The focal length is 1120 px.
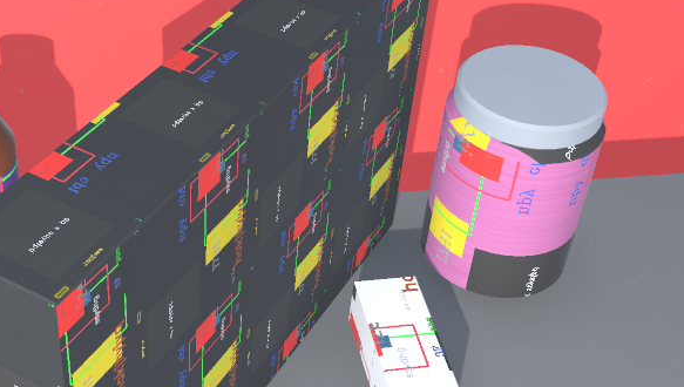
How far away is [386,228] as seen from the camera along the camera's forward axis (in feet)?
2.217

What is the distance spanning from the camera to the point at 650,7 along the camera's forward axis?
0.764 metres

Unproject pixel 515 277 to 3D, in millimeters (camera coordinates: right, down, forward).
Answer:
(96, 47, 627)

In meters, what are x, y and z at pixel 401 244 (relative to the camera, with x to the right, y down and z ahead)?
(0.036, 0.031, 0.673)

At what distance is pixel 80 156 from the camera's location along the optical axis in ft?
1.339

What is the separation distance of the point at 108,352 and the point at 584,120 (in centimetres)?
28.9

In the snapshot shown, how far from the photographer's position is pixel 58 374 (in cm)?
37.2

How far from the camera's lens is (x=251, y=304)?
51.2cm

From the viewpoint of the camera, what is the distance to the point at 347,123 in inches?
21.30

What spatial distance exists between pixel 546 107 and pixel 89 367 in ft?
0.960

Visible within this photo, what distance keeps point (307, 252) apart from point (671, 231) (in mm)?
266

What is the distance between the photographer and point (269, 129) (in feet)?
1.493

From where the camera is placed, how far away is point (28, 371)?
14.98 inches

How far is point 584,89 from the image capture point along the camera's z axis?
596 millimetres

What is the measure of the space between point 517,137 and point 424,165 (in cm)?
24.2

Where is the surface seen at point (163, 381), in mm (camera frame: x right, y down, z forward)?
(-72, 76, 451)
